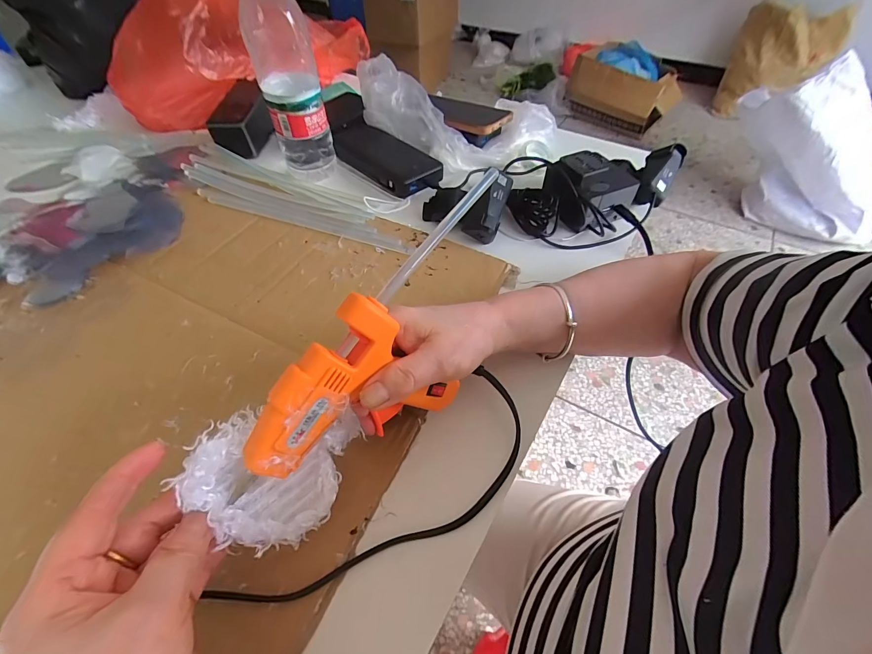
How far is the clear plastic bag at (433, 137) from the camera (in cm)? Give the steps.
Edges: (359, 82), (554, 145)
True span ≈ 27.5 cm
Span in pixels = √((554 − 359)² + (145 − 82)²) = 205 px
Focal length ≈ 380 px
Depth = focal length × true span / span in pixels = 380 × 27.5 / 205 = 51.0 cm
